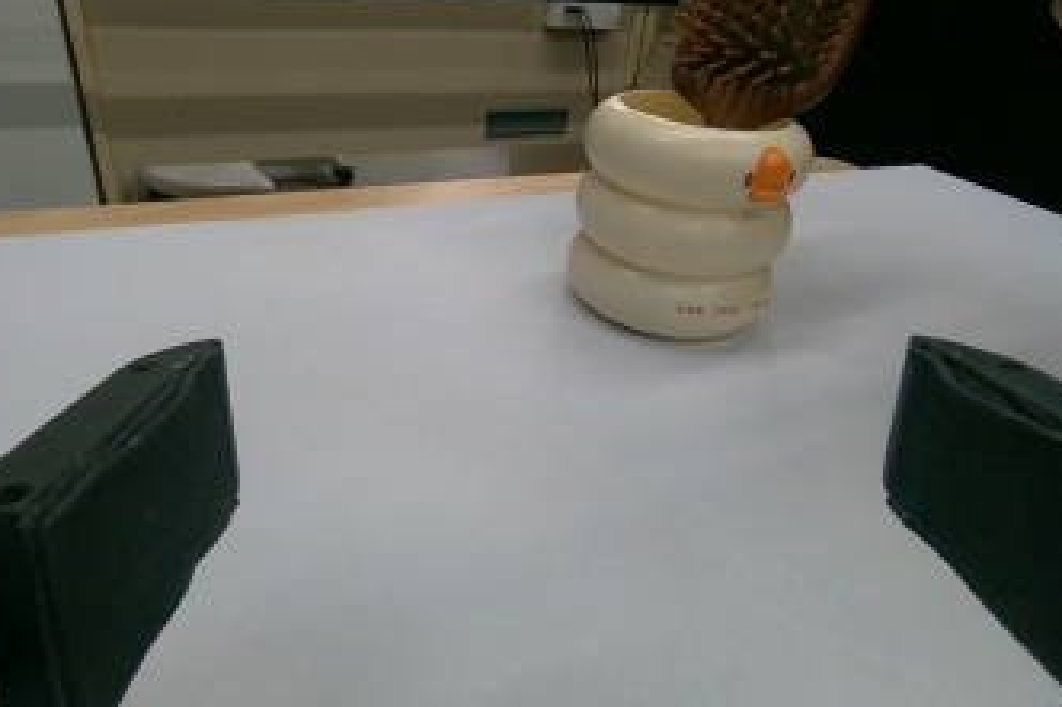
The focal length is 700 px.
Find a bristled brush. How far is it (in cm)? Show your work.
Position in the image: (772, 14)
Endpoints: (679, 33), (858, 33)
Apparent size = 858 - 679 = 179 px
Actual size ≈ 7.7 cm
Depth = focal length × actual size / apparent size = 700 × 7.7 / 179 = 30.1 cm
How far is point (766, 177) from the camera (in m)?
0.280
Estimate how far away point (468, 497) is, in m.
0.230
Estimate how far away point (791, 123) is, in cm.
30.6
